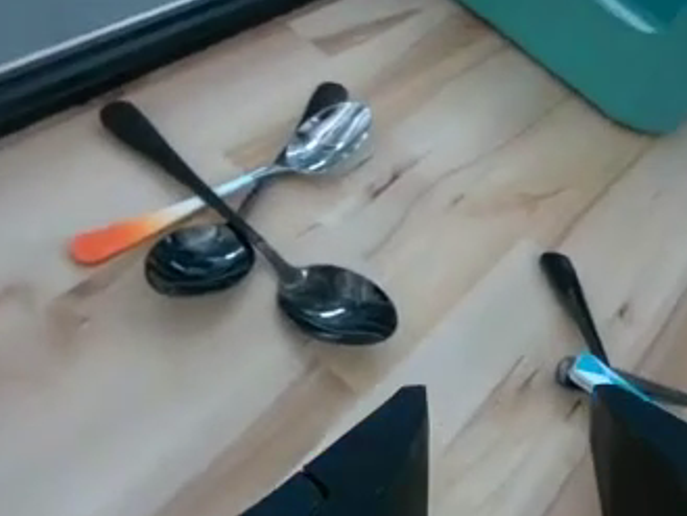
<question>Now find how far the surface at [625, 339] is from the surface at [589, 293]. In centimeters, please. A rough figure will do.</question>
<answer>approx. 3 cm</answer>
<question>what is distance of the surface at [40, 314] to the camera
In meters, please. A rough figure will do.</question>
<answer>approx. 0.32 m</answer>
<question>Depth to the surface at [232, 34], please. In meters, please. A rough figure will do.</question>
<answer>approx. 0.46 m</answer>
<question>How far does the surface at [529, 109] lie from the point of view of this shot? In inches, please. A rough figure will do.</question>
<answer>approx. 18 in</answer>
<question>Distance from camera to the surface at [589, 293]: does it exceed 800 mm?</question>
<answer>no</answer>
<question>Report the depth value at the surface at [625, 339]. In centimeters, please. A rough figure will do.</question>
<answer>approx. 36 cm</answer>
